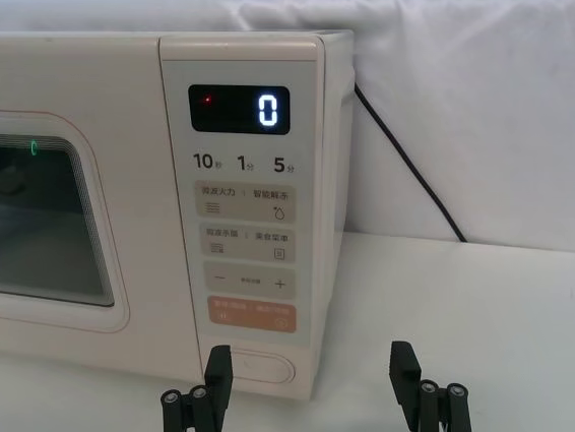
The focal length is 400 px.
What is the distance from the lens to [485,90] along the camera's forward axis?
0.44 meters

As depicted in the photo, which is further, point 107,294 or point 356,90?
point 356,90

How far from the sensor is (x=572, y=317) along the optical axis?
388mm

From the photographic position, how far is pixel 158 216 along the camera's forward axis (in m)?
0.24

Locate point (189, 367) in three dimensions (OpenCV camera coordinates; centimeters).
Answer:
(-7.2, 11.2, 29.3)

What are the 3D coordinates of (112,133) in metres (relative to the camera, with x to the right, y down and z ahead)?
(-0.097, -0.046, 0.223)

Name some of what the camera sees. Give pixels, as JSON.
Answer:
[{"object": "black cable", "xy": [412, 170]}]

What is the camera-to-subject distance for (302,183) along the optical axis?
8.40 inches

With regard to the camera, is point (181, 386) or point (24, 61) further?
point (181, 386)

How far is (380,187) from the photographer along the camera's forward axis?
1.704 ft

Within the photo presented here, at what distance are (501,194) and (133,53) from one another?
0.45 metres

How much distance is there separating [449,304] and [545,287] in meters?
0.12

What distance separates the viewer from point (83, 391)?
0.31 m

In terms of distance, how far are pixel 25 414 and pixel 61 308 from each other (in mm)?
83

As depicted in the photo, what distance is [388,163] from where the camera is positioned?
0.50 meters

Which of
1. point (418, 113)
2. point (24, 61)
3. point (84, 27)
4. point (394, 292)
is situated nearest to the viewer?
point (24, 61)

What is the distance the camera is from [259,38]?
192 mm

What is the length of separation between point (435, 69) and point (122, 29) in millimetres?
376
